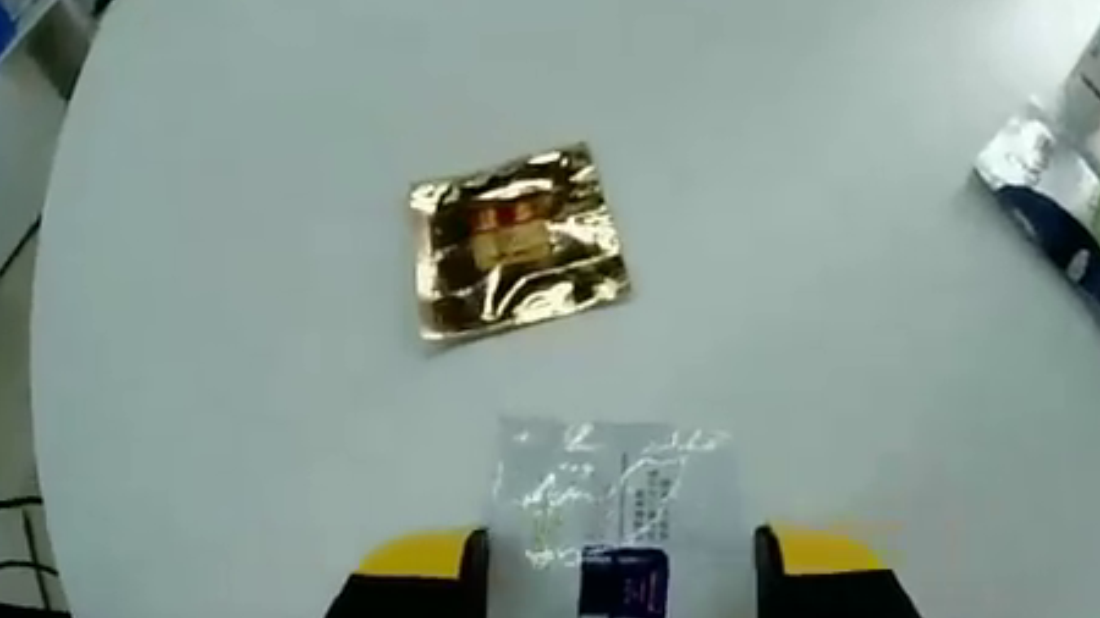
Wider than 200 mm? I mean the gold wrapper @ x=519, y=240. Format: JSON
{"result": false}

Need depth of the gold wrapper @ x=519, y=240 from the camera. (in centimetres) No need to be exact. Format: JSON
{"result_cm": 16}

